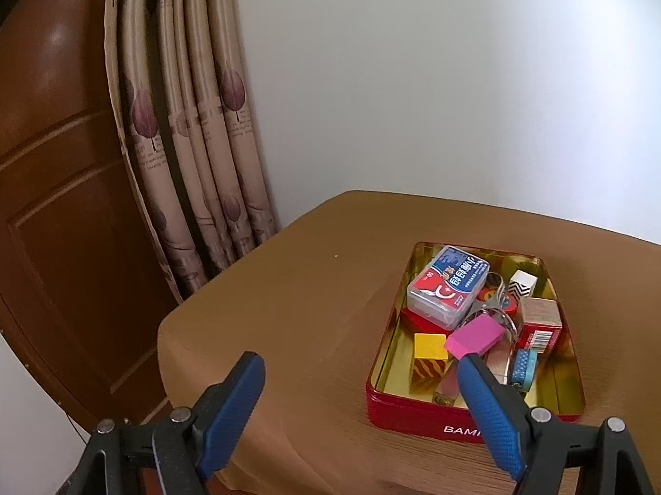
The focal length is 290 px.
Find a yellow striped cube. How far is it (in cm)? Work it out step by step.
Pixel: (429, 355)
Opposite edges: (412, 358), (449, 360)
Apparent span = √((449 − 412)² + (360 − 358)²) = 37 px
Actual span ≈ 3.3 cm
Distance = focal length × actual span / apparent span = 290 × 3.3 / 37 = 25.9 cm
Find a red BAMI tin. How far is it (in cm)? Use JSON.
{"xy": [401, 408], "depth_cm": 19.2}
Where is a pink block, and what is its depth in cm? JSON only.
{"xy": [482, 331], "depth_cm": 25.1}
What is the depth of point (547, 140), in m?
0.481
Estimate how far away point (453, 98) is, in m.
0.532
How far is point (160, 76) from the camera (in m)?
0.513
